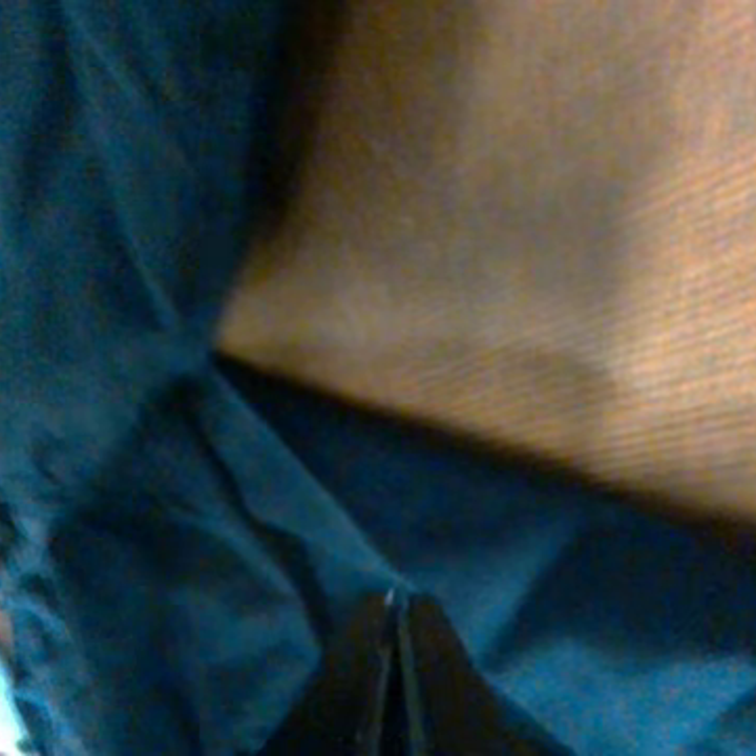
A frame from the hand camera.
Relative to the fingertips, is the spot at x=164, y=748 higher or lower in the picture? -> The spot at x=164, y=748 is lower in the picture.
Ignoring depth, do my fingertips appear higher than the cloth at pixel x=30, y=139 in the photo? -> No.
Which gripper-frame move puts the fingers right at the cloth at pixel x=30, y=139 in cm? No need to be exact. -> The fingertips need to go 12 centimeters to the left, 5 centimeters up and 16 centimeters forward.
